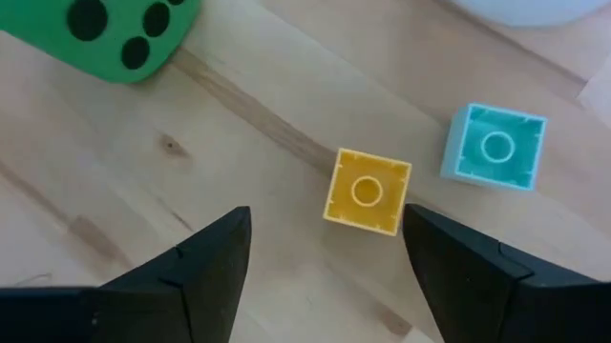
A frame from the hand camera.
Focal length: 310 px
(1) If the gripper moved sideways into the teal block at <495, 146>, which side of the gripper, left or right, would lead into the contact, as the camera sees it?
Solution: right
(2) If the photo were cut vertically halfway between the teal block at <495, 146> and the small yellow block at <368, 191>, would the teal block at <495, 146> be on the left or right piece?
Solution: right
